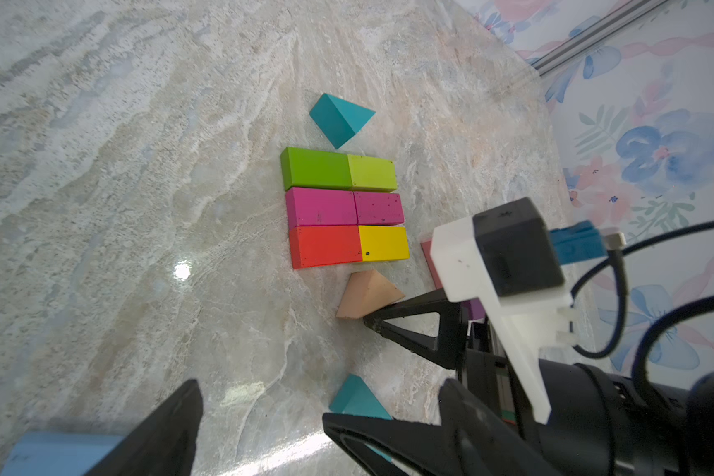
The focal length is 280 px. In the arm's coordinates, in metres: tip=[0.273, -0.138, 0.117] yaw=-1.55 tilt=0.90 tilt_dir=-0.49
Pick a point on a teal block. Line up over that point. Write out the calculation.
Teal block: at (341, 118)
Spot straight below the gripper: (237, 356)
Offset right in the image: about 0.067 m
Offset up in the image: about 0.177 m
Image right, in the arm's axes = (cos(yaw), sin(yaw)) = (cos(-1.55), sin(-1.55)) = (0.021, -1.000)
Image up, in the arm's axes = (-sin(yaw), cos(yaw)) = (1.000, 0.021)
Move = offset right * image right + offset up * image up = 0.067 * (0.021, -1.000) + 0.177 * (1.000, 0.021) = (0.178, -0.063) m
Target = tip + move = (0.273, -0.138) + (0.178, -0.063) = (0.451, -0.201) m
Length of the move = sqrt(0.178^2 + (-0.063)^2) = 0.189 m
Lined up to begin with (within 0.02 m)? 0.189 >= 0.02, so no
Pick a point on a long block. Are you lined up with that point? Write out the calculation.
Long block: at (321, 245)
Spot straight below the gripper: (237, 356)
Offset right in the image: about 0.056 m
Offset up in the image: about 0.072 m
Image right, in the arm's axes = (cos(yaw), sin(yaw)) = (cos(-1.55), sin(-1.55)) = (0.021, -1.000)
Image up, in the arm's axes = (-sin(yaw), cos(yaw)) = (1.000, 0.021)
Move = offset right * image right + offset up * image up = 0.056 * (0.021, -1.000) + 0.072 * (1.000, 0.021) = (0.073, -0.054) m
Target = tip + move = (0.273, -0.138) + (0.073, -0.054) = (0.346, -0.192) m
Length of the move = sqrt(0.073^2 + (-0.054)^2) = 0.091 m
Lined up (within 0.02 m)? 0.091 >= 0.02, so no
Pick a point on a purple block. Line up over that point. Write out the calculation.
Purple block: at (316, 207)
Spot straight below the gripper: (237, 356)
Offset right in the image: about 0.050 m
Offset up in the image: about 0.100 m
Image right, in the arm's axes = (cos(yaw), sin(yaw)) = (cos(-1.55), sin(-1.55)) = (0.021, -1.000)
Image up, in the arm's axes = (-sin(yaw), cos(yaw)) = (1.000, 0.021)
Move = offset right * image right + offset up * image up = 0.050 * (0.021, -1.000) + 0.100 * (1.000, 0.021) = (0.101, -0.048) m
Target = tip + move = (0.273, -0.138) + (0.101, -0.048) = (0.374, -0.186) m
Length of the move = sqrt(0.101^2 + (-0.048)^2) = 0.112 m
Lined up to begin with (within 0.02 m)? 0.112 >= 0.02, so no
